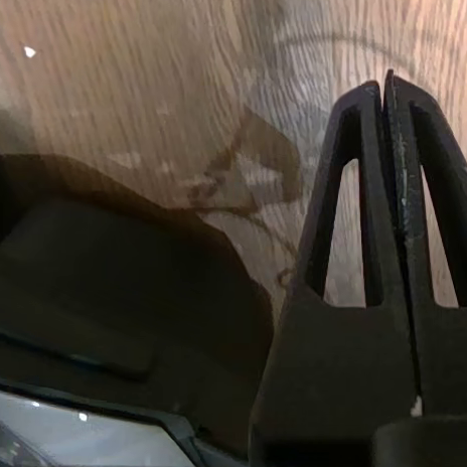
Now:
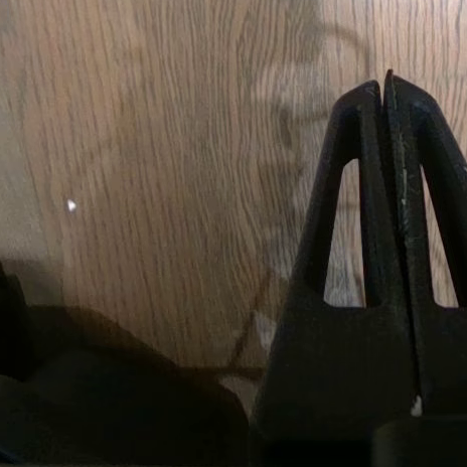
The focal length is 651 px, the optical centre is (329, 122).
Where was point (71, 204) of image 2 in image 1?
[29, 50]
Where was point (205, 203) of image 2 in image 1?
[177, 46]
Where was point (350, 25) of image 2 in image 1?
out of view
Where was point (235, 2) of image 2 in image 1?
out of view
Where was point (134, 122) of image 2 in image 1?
out of view
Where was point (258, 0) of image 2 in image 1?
out of view
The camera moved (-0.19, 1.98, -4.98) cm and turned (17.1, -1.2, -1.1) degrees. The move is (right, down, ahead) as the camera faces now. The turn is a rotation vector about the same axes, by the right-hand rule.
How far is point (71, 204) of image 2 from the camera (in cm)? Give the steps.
In image 1: (29, 50)
Lens distortion: small
With the camera's turn undone = (29, 50) rotated by (-17.1, 1.2, 1.1) degrees = (42, 240)
Disparity in y = 240 - 204 = 36 px
Pixels from centre = 240 - 122 = 118 px
Depth = (focal length · move down - pixels from centre · move ahead) / disparity = (651 · 1.98 - 118 · (-4.98)) / 36 = (1288.98 - (-587.64)) / 36 = 1876.62 / 36 = 52.1 cm
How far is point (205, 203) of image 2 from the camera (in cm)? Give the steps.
In image 1: (177, 46)
Lens distortion: small
With the camera's turn undone = (177, 46) rotated by (-17.1, 1.2, 1.1) degrees = (190, 239)
Disparity in y = 239 - 203 = 36 px
Pixels from centre = 239 - 122 = 117 px
Depth = (focal length · move down - pixels from centre · move ahead) / disparity = (651 · 1.98 - 117 · (-4.98)) / 36 = (1288.98 - (-582.66)) / 36 = 1871.64 / 36 = 52.0 cm
